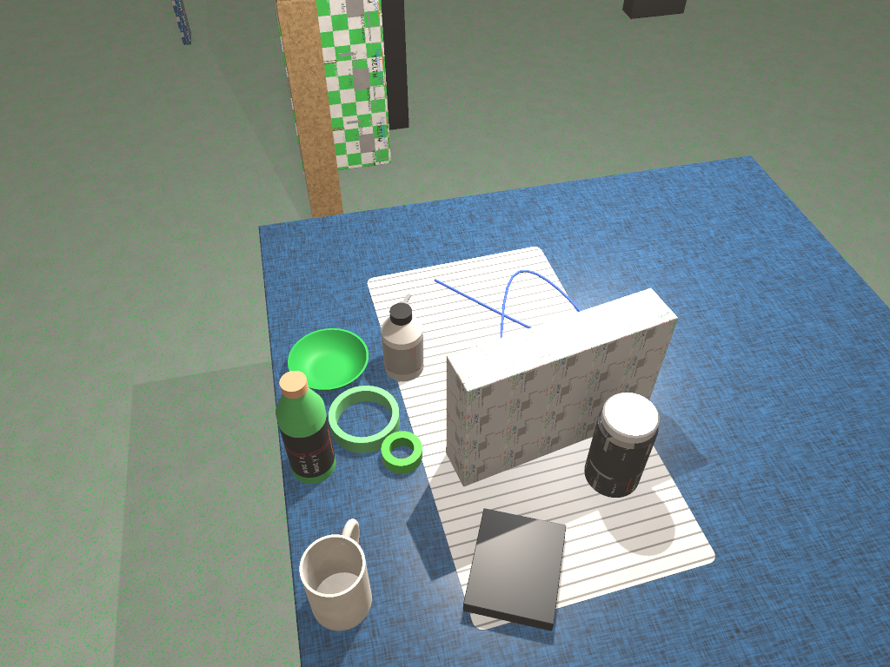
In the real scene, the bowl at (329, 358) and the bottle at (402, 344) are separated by 5.5 inches, point to point.
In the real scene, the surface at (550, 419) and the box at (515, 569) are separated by 7.1 inches, point to point.
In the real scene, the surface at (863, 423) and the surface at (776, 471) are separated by 6.3 inches, point to point.
